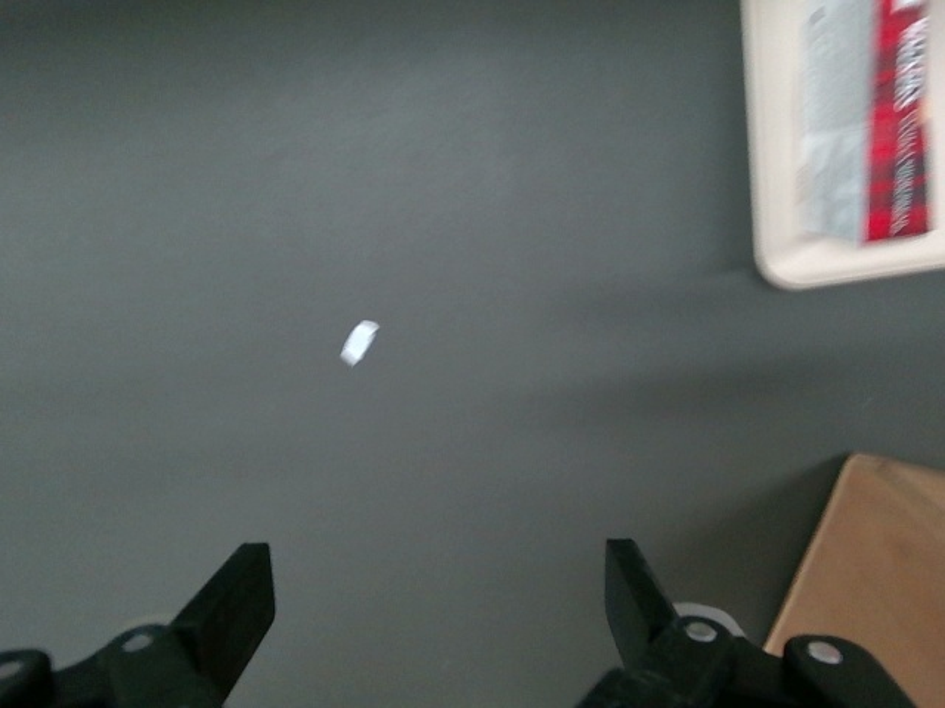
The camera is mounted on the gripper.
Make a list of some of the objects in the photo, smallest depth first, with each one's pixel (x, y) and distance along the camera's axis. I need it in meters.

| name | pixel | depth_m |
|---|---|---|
| red plaid packet | [864, 140] | 0.352 |
| wooden board | [871, 574] | 0.432 |
| white tray | [789, 257] | 0.454 |
| small white paper piece | [356, 345] | 0.525 |

